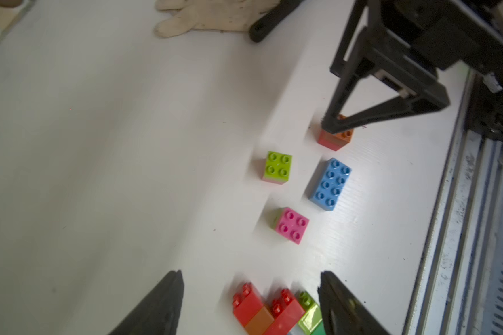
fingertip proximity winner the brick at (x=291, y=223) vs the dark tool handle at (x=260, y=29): the brick
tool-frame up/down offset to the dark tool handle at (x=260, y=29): up 141 mm
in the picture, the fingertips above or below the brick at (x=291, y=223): below
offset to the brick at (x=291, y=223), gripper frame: right 49 mm, down 70 mm and forward 119 mm
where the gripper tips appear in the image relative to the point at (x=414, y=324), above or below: above
